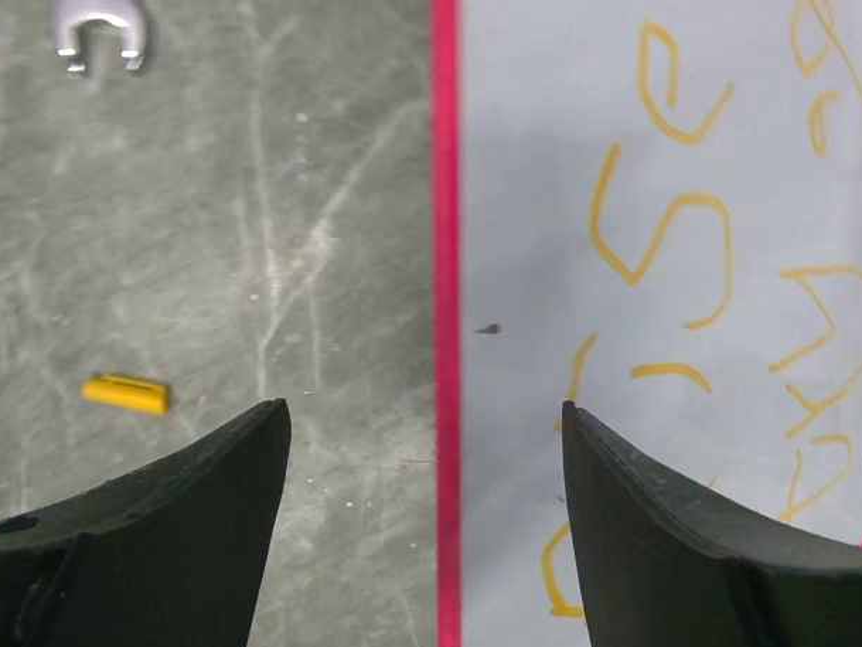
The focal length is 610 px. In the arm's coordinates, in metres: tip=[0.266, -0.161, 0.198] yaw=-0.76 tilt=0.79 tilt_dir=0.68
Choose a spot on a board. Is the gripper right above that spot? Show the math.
Board: pixel (678, 135)
Going straight down, the gripper lands at: (398, 338)
Error right in the picture ≈ 0.088 m
Error up in the picture ≈ 0.081 m
Picture right, in the arm's axes = (cos(yaw), sin(yaw)) = (cos(-0.76), sin(-0.76)) = (0.725, -0.689)
Picture up, in the arm's axes = (-sin(yaw), cos(yaw)) = (0.689, 0.725)
Move = error right × picture right + error up × picture up = 0.088 × (0.725, -0.689) + 0.081 × (0.689, 0.725) = (0.120, -0.002) m
Target = tip + move = (0.266, -0.161) + (0.120, -0.002) = (0.386, -0.163) m
Distance to move = √(0.120² + (-0.002)²) = 0.120 m
Lined up (within 0.02 m)? 0.120 ≥ 0.02, so no
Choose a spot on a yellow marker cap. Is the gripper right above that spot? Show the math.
Yellow marker cap: pixel (115, 390)
Going straight down, the gripper lands at: (398, 338)
Error right in the picture ≈ -0.148 m
Error up in the picture ≈ -0.026 m
Picture right, in the arm's axes = (cos(yaw), sin(yaw)) = (cos(-0.76), sin(-0.76)) = (0.725, -0.689)
Picture up, in the arm's axes = (-sin(yaw), cos(yaw)) = (0.689, 0.725)
Move = error right × picture right + error up × picture up = -0.148 × (0.725, -0.689) + (-0.026) × (0.689, 0.725) = (-0.125, 0.083) m
Target = tip + move = (0.266, -0.161) + (-0.125, 0.083) = (0.141, -0.078) m
Distance to move = √((-0.125)² + 0.083²) = 0.150 m
Lined up (within 0.02 m)? 0.150 ≥ 0.02, so no
